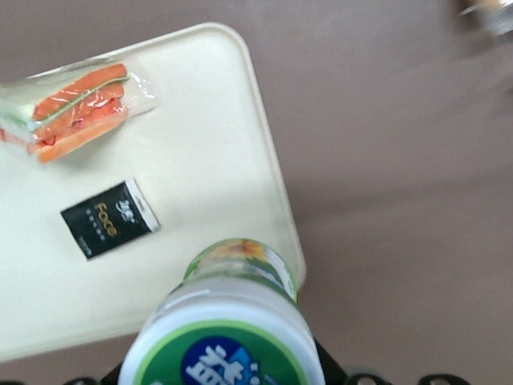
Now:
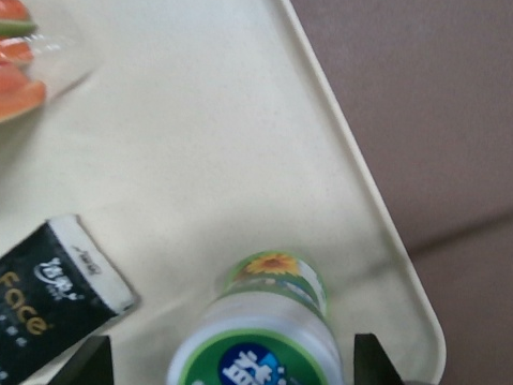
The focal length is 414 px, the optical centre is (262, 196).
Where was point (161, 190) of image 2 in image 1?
[181, 174]
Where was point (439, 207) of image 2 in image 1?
[315, 207]
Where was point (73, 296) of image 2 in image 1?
[133, 220]
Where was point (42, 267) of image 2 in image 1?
[120, 204]
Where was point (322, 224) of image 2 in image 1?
[258, 205]
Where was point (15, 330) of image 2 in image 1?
[100, 232]
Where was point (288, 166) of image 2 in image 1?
[246, 174]
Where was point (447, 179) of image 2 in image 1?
[321, 194]
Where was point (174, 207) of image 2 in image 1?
[186, 184]
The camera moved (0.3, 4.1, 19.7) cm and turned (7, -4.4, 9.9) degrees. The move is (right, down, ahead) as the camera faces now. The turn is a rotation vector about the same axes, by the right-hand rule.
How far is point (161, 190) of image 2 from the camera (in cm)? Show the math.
In image 1: (181, 174)
Lens distortion: small
Without the rotation = (181, 174) rotated by (-7, 4.4, -9.9) degrees = (215, 236)
Parallax in x = 215 - 161 = 54 px
Pixels from centre = 215 - 262 = -47 px
Depth = (focal length * move right - pixels from centre * move ahead) / parallax = (414 * 0.3 - (-47) * 19.7) / 54 = (124.2 - (-925.9)) / 54 = 1050.1 / 54 = 19.4 cm
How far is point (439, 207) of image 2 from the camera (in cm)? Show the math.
In image 1: (315, 207)
Lens distortion: small
Without the rotation = (315, 207) rotated by (-7, 4.4, -9.9) degrees = (354, 246)
Parallax in x = 354 - 439 = -85 px
Pixels from centre = 354 - 262 = 92 px
Depth = (focal length * move right - pixels from centre * move ahead) / parallax = (414 * 0.3 - 92 * 19.7) / (-85) = (124.2 - 1812.4) / (-85) = -1688.2 / (-85) = 19.9 cm
